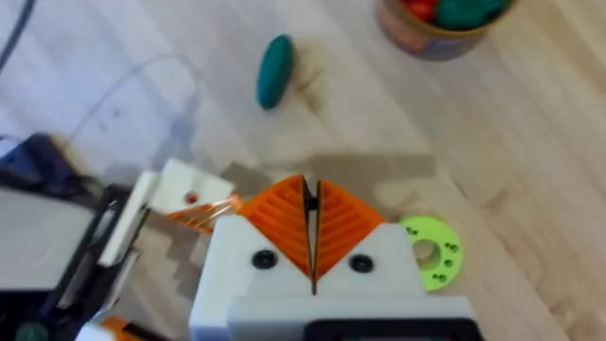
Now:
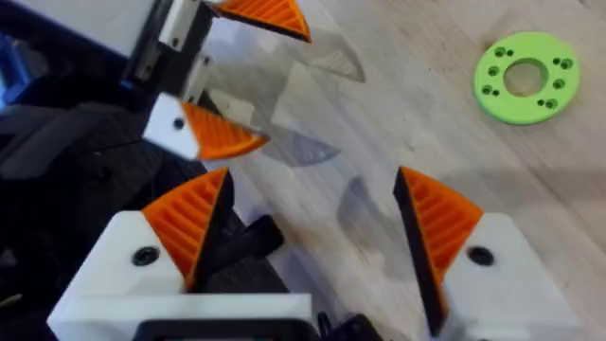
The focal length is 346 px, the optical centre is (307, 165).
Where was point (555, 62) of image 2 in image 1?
[446, 245]
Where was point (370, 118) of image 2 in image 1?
hidden
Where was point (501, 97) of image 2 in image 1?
hidden
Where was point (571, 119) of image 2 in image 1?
[451, 286]
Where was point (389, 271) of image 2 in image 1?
out of view
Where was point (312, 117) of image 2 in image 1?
hidden
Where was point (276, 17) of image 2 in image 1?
hidden
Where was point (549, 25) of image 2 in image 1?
[443, 207]
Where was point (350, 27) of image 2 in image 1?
[277, 174]
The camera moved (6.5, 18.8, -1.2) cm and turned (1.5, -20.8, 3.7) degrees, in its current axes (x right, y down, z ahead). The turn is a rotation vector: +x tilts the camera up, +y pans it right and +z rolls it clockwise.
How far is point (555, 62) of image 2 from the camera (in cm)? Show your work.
Match in image 1: (446, 245)
Lens distortion: small
With the camera's turn undone = (446, 245) rotated by (-1.5, 20.8, -3.7) degrees = (635, 261)
Shift in y = 261 − 62 = 199 px
Pixels from centre = 261 − 165 = 96 px
Depth = (focal length × move down − pixels from centre × move ahead) / shift = (346 × 18.8 − 96 × (-1.2)) / 199 = (6504.8 − (-115.2)) / 199 = 6620 / 199 = 33.3 cm
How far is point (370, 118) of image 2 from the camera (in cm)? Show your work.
Match in image 1: hidden, so can't triangulate
Depth by eye ≈ 41.4 cm
